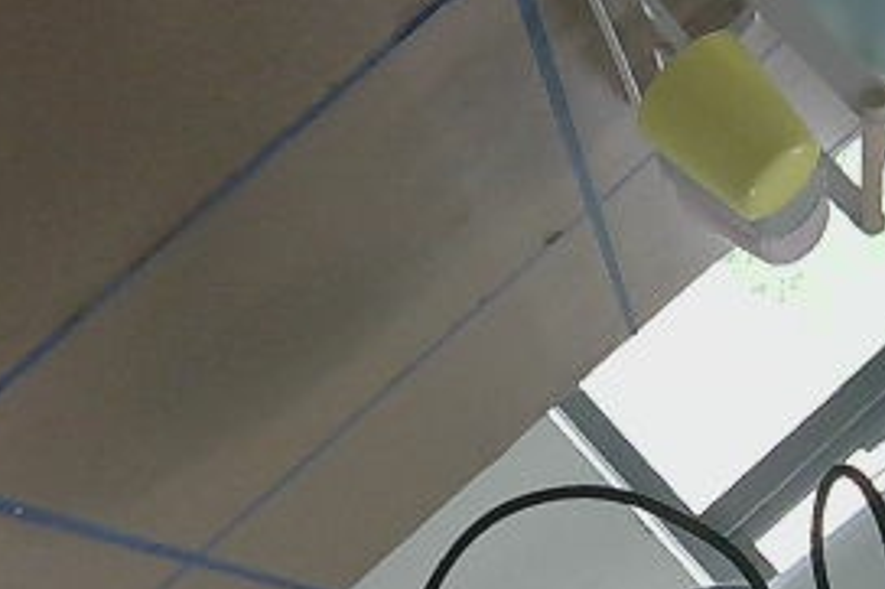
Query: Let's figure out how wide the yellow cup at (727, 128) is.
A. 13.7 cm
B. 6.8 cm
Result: B
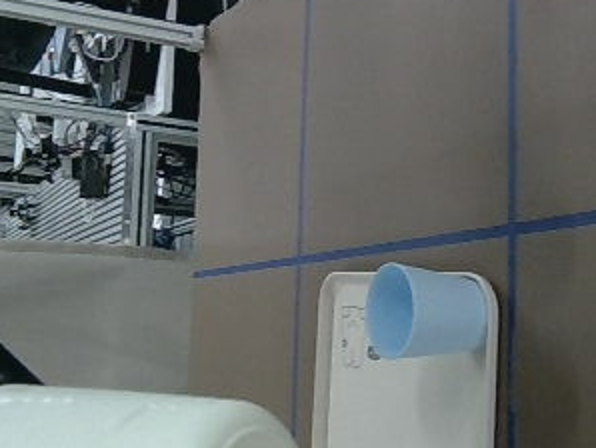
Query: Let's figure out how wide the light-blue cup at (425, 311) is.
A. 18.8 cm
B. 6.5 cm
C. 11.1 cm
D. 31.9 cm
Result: B
